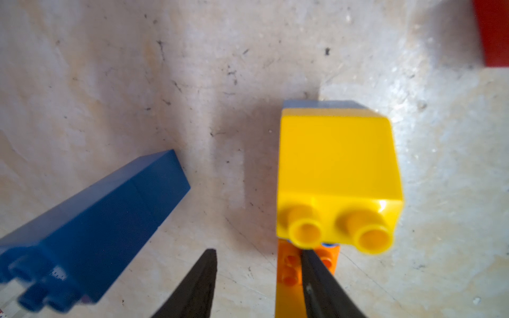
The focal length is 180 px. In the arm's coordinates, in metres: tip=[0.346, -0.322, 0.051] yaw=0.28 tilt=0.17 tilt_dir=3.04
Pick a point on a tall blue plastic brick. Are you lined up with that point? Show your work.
Tall blue plastic brick: pixel (69, 252)
Where the gripper would land: (266, 206)
Offset right in the picture ~ -0.062 m
Offset up in the picture ~ 0.029 m, ignoring height (the point only appears below the landing spot because of the viewpoint)
Picture right, in the arm's axes = (cos(yaw), sin(yaw)) = (cos(0.28), sin(0.28)) = (0.961, 0.276)
Picture up, in the arm's axes = (-sin(yaw), cos(yaw)) = (-0.276, 0.961)
Move = offset right * picture right + offset up * picture up = -0.062 * (0.961, 0.276) + 0.029 * (-0.276, 0.961) = (-0.068, 0.011) m
New position = tip + move = (0.346, -0.322) + (-0.068, 0.011) = (0.278, -0.311) m
Length of the move = sqrt((-0.068)**2 + 0.011**2) = 0.069 m
Lined up (within 0.02 m)? 0.069 >= 0.02, so no
